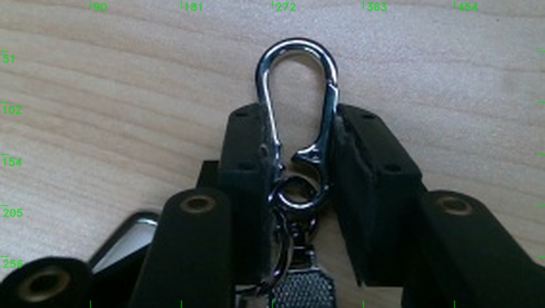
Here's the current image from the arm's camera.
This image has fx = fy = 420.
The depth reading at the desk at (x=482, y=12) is 11.4 cm.
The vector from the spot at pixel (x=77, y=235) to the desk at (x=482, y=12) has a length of 12.5 cm.
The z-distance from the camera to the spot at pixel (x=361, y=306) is 10.8 cm.
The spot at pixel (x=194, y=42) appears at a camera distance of 11.3 cm.
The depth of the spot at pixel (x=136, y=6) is 11.3 cm.
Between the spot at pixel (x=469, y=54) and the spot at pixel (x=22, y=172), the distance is 12.5 cm.
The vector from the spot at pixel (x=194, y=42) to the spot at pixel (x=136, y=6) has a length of 2.0 cm.
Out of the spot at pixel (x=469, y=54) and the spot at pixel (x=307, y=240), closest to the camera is the spot at pixel (x=307, y=240).
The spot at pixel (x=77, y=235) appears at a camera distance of 11.0 cm.
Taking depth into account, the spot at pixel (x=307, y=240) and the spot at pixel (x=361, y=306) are 3.0 cm apart.
